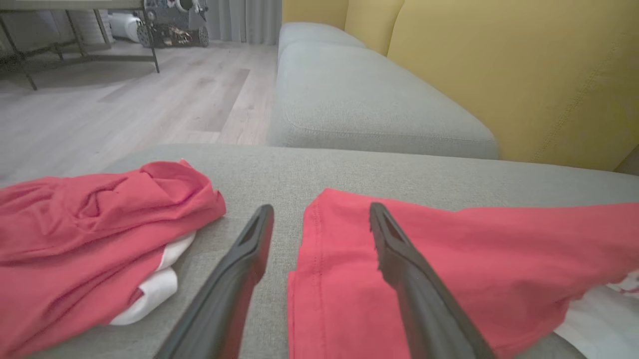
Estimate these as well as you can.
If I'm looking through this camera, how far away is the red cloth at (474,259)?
16.7 centimetres
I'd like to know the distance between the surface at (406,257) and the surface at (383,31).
171.6 centimetres
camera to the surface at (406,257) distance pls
7.6 centimetres
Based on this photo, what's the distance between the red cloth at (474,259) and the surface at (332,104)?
48.4 centimetres
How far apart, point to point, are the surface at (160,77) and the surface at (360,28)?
152.2 centimetres
